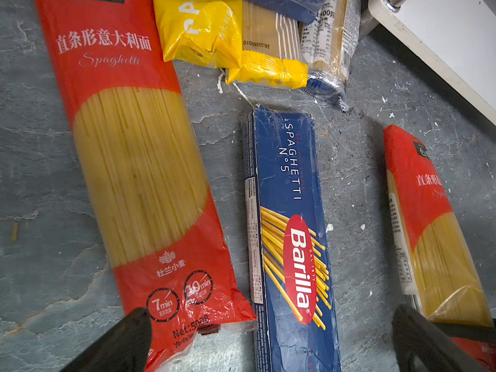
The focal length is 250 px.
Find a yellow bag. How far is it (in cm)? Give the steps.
Location: (197, 13)
Edge pixels: (155, 19), (241, 19)
Size in the image = 241 - 155 = 86 px
Physical size: about 7.0 cm
Distance = focal length * physical size / size in the image = 250 * 7.0 / 86 = 20.3 cm
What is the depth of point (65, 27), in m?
0.171
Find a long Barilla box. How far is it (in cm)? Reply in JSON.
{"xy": [299, 367], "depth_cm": 19.6}
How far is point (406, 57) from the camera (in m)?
0.406
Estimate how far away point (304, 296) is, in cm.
20.8
